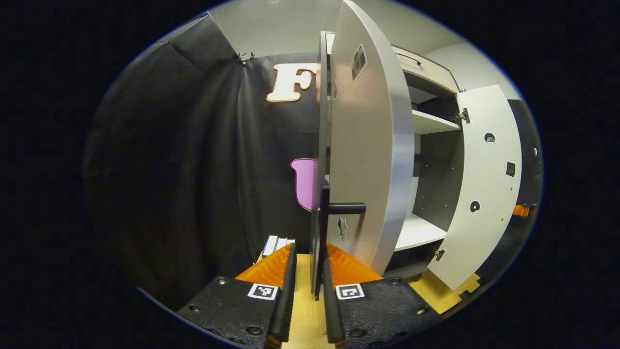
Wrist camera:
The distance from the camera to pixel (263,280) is 7.2 cm.
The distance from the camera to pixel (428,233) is 37.6 cm.
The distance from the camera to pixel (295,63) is 52.7 cm.
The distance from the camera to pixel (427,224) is 45.0 cm.
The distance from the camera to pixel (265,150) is 57.3 cm.
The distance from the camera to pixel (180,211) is 27.6 cm.
